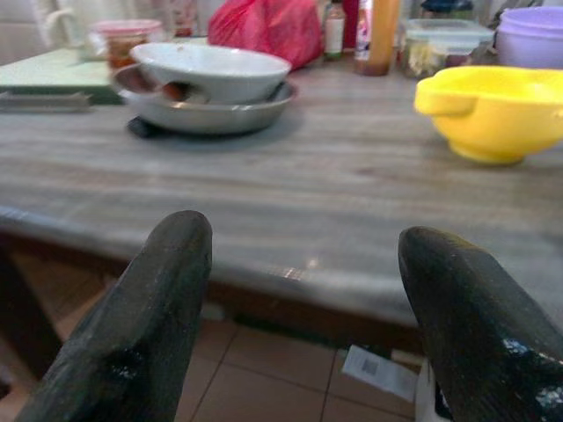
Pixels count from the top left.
camera depth of the point at (543, 285) ... 7in
camera depth of the point at (542, 52) ... 17in
camera depth of the point at (71, 175) ... 11in
camera depth of the point at (333, 49) ... 23in
camera depth of the point at (275, 234) ... 9in
